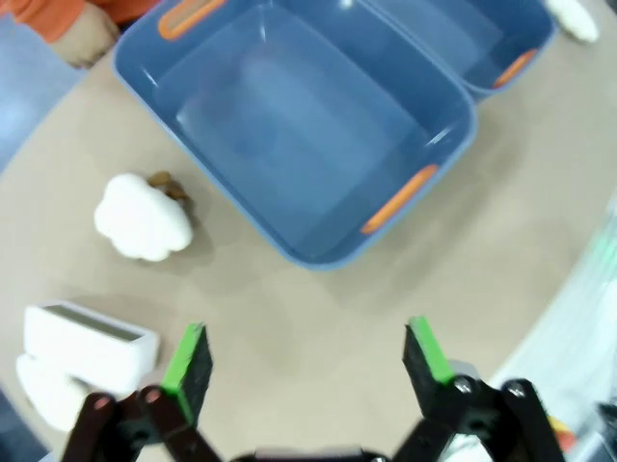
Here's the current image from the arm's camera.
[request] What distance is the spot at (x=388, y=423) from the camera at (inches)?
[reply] roughly 13.0 inches
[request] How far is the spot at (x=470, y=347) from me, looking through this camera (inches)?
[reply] roughly 13.4 inches
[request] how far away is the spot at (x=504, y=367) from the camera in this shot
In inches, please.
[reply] roughly 13.4 inches
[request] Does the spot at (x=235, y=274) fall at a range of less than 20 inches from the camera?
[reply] yes
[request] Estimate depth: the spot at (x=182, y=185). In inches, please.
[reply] roughly 13.2 inches
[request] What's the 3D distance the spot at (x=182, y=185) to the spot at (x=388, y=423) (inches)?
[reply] roughly 13.0 inches
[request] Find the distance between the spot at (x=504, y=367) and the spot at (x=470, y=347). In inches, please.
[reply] roughly 2.3 inches
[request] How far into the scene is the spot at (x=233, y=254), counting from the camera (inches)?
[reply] roughly 13.1 inches
